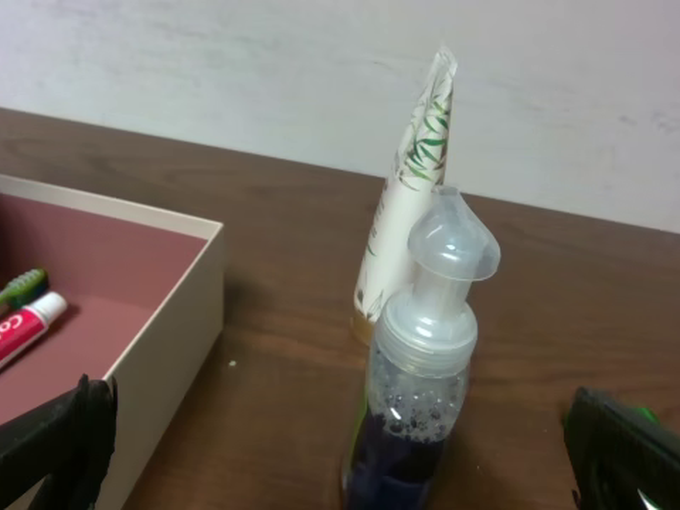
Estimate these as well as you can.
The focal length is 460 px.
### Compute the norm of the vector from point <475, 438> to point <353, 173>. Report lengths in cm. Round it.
38 cm

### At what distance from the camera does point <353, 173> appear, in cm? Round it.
59 cm

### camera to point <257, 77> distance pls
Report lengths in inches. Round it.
21 in

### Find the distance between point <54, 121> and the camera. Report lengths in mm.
599 mm

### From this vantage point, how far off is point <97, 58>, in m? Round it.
0.55 m

